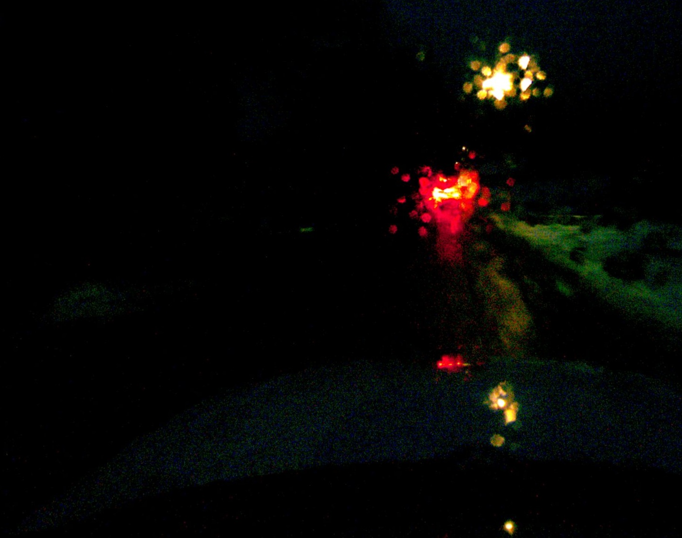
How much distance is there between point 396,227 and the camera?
685 inches

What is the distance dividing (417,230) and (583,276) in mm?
9122

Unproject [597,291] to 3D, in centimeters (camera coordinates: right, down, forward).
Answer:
(339, 36, 569)

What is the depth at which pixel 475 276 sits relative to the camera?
7.62 meters

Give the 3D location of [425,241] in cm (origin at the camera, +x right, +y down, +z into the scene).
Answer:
(225, -67, 1230)

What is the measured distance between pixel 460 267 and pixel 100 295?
556cm

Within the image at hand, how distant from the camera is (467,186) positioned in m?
68.9

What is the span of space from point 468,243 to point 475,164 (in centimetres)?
6065

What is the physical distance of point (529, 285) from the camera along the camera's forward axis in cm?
673

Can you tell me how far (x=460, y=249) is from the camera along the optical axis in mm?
10819

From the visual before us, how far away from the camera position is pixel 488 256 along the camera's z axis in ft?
30.8

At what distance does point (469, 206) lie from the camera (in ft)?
227

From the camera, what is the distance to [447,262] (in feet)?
29.2

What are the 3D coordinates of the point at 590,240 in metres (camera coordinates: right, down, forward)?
(6.08, -0.56, 10.37)

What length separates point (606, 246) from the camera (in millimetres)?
8978
